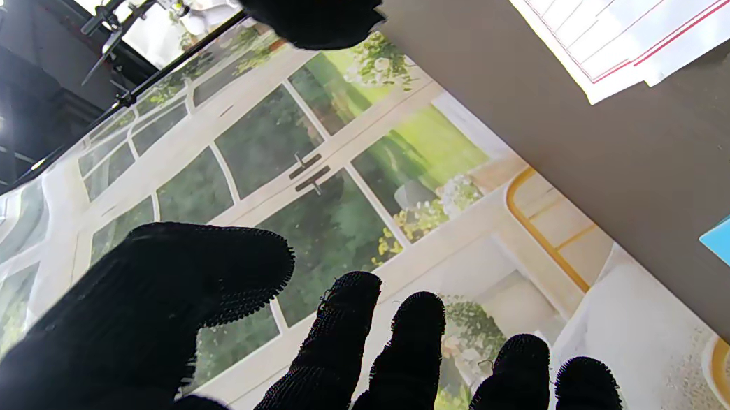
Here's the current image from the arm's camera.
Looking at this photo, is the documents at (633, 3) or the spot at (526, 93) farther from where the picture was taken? It's the spot at (526, 93).
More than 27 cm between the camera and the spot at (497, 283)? yep
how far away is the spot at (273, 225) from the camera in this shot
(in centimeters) Roughly 64.5 cm from the viewpoint.
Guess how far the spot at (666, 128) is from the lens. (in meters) Approximately 0.262 m.
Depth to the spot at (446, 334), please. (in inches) The spot at (446, 334) sits about 18.4 in away.
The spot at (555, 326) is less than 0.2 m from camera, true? nope
